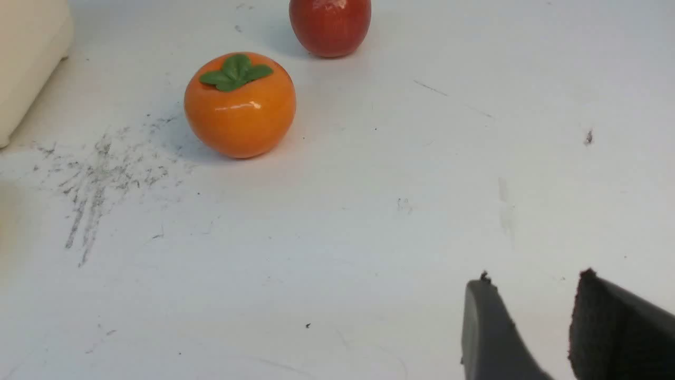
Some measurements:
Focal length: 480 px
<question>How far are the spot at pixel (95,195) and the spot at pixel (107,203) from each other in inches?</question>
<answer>Approximately 0.6 inches.</answer>
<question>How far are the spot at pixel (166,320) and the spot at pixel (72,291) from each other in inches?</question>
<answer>Approximately 2.7 inches.</answer>
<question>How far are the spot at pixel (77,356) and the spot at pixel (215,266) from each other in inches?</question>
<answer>Approximately 3.3 inches.</answer>
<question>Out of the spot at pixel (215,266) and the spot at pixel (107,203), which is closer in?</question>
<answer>The spot at pixel (215,266).</answer>
